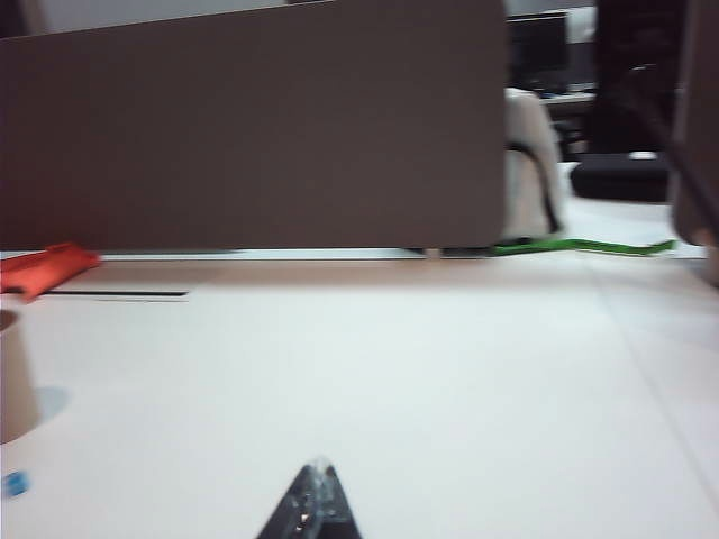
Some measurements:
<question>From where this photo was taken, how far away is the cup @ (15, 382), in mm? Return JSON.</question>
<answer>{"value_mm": 411}</answer>
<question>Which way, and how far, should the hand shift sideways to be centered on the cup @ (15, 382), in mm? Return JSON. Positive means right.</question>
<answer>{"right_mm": -278}</answer>
